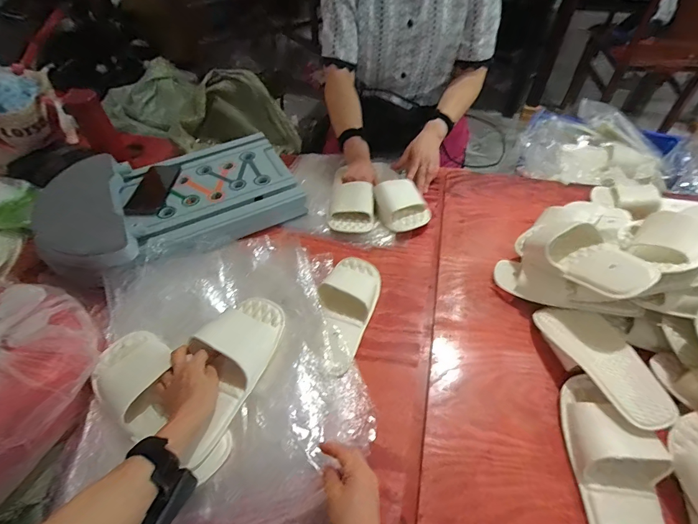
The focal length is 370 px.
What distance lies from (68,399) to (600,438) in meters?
0.704

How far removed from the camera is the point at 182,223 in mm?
738

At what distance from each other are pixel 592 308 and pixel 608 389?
0.141m

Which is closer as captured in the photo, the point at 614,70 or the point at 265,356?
the point at 265,356

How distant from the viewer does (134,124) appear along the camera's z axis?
4.527 feet

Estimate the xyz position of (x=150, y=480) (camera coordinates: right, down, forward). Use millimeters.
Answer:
(-210, 231, 385)

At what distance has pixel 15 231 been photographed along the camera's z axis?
78.1 cm

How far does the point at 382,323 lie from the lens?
25.23 inches

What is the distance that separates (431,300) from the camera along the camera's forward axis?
2.219 ft

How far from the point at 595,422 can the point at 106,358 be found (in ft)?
2.329

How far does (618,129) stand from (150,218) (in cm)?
124.5

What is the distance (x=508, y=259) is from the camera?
0.731 meters

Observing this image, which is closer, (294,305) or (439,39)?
(294,305)

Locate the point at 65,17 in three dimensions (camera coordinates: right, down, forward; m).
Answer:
(-1.451, -1.250, 1.869)

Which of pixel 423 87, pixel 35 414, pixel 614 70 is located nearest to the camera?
pixel 35 414

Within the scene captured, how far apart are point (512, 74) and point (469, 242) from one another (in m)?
1.595

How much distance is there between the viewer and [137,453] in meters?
0.405

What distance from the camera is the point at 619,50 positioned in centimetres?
147.1

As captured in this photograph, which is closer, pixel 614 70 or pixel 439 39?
pixel 439 39

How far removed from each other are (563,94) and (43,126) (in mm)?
2075

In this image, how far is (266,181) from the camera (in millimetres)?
818

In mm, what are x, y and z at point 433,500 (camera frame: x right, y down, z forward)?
(110, 310, 475)

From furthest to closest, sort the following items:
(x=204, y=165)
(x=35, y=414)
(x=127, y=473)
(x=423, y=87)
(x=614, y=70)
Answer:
(x=614, y=70)
(x=423, y=87)
(x=204, y=165)
(x=35, y=414)
(x=127, y=473)
